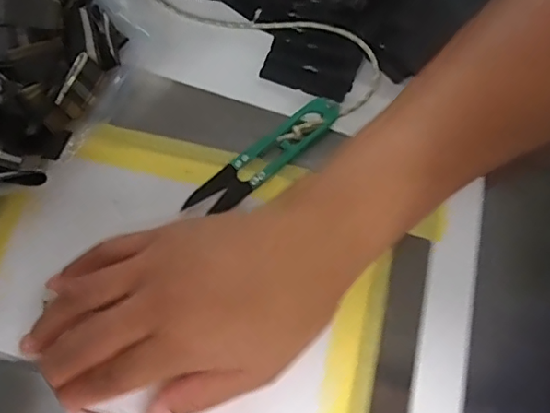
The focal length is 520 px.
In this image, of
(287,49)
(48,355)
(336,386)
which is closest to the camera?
(48,355)

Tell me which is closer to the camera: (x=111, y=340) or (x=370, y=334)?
(x=111, y=340)

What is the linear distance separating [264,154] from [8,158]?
13.9 centimetres

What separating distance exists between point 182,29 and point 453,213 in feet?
0.658

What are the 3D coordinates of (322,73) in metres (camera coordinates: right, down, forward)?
(0.029, -0.081, 0.318)

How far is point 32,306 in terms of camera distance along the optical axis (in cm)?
27.8

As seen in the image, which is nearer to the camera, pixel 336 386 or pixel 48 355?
pixel 48 355

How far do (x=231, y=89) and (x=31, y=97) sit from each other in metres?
0.113

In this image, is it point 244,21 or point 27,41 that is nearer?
point 27,41

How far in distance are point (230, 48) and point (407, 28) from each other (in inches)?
4.28

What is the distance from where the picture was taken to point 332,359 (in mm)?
269

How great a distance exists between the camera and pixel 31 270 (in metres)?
0.288

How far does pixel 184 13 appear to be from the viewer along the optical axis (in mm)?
337

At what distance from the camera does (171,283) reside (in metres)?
0.240

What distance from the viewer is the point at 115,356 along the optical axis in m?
0.238

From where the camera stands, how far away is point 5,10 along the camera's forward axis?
11.37 inches

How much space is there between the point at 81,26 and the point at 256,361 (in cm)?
21.4

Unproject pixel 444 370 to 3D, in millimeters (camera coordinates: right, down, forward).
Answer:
(87, 84, 271)

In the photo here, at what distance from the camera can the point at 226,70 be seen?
327 millimetres

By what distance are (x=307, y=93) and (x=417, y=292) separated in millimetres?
133

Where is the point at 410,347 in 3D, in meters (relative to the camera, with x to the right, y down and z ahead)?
(0.070, 0.073, 0.275)

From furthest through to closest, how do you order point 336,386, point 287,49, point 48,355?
point 287,49
point 336,386
point 48,355

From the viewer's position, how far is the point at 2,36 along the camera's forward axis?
280 millimetres
